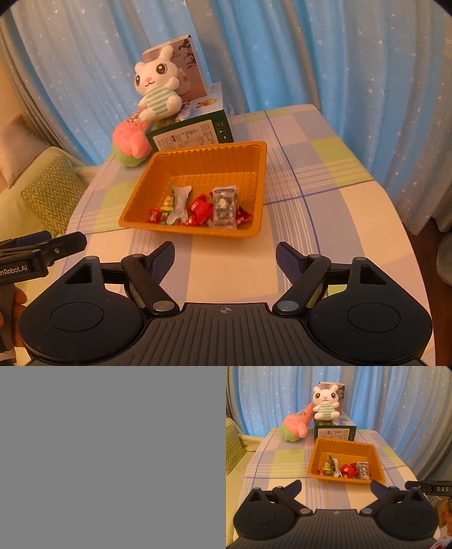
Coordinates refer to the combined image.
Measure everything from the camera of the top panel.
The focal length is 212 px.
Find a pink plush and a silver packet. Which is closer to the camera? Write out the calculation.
Pink plush: pixel (130, 137), depth ≈ 55.5 cm
Silver packet: pixel (225, 210), depth ≈ 36.1 cm
Depths: 36.1 < 55.5
Closer: silver packet
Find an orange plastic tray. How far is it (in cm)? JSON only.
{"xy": [209, 153], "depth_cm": 45.5}
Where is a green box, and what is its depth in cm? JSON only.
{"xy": [194, 133], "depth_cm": 48.4}
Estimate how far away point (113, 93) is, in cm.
80.6
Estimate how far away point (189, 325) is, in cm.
4.9
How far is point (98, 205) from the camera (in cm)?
54.3
